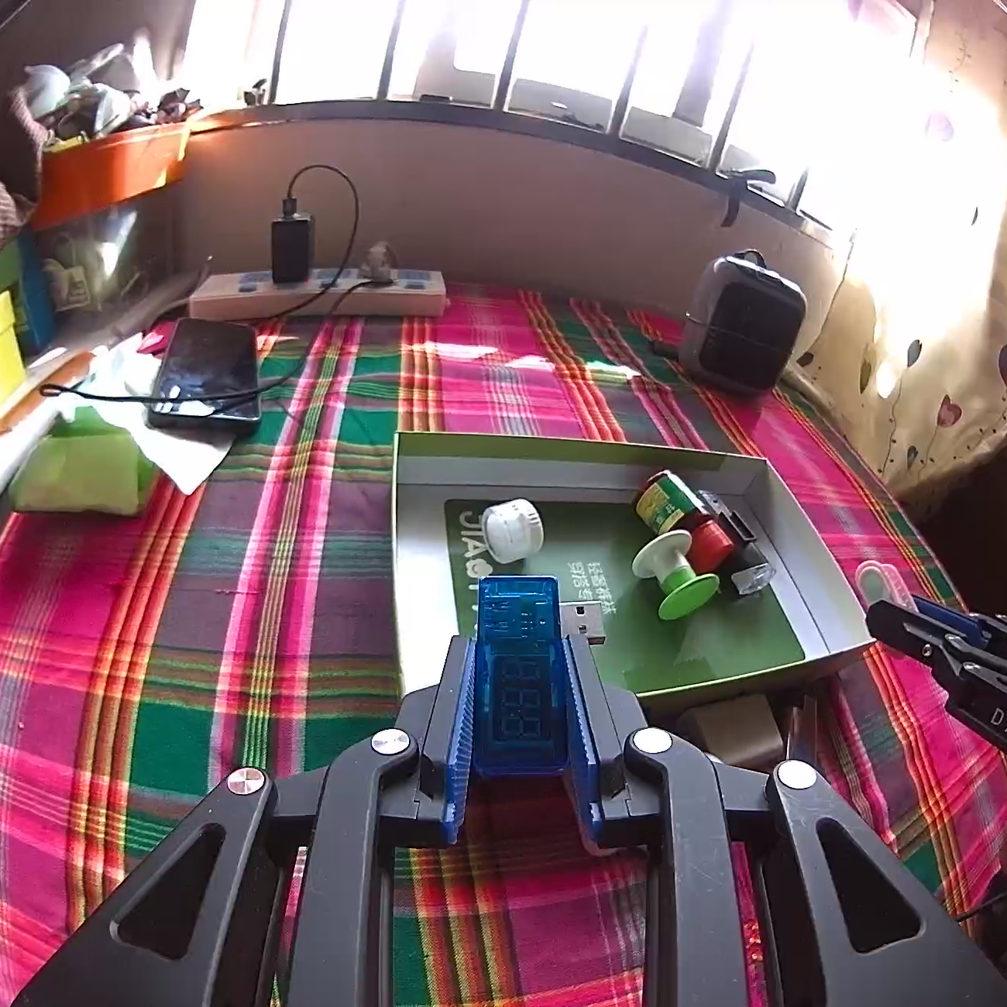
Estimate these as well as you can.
If a divider is placed between the phone and the white cap near (513, 529), on which side of it in the image does the white cap near (513, 529) end up, left or right? Answer: Right
For the phone to be kept by the crop, which half of the frame should be trimmed off, right or left? Answer: Right
Suppose the image is mirrored top-to-bottom; is the power strip then positioned lower in it than the white cap near (513, 529)? Answer: Yes
A robot reported the power strip as the more distant object compared with the phone. Was that report accurate? Answer: Yes
If the power strip were picked up and set down right beside the phone, would it have moved mostly toward the camera or away from the camera? Answer: Toward the camera
